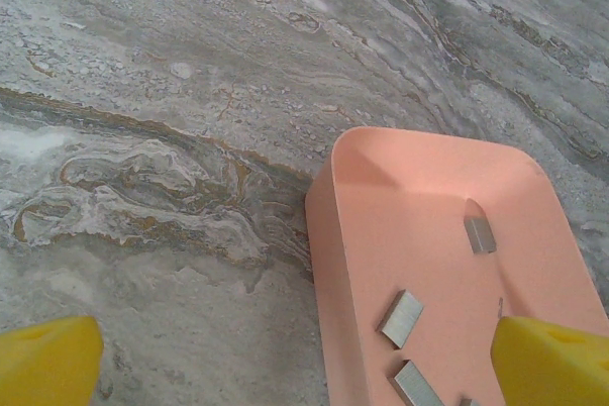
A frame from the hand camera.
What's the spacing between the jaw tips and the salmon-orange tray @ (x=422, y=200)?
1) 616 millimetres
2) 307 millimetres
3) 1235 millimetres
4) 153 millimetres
4) 153 millimetres
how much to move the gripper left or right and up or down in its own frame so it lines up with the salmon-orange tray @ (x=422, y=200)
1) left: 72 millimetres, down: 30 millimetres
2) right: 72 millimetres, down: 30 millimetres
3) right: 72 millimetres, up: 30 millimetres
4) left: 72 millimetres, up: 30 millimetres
2) right: 72 millimetres, down: 30 millimetres
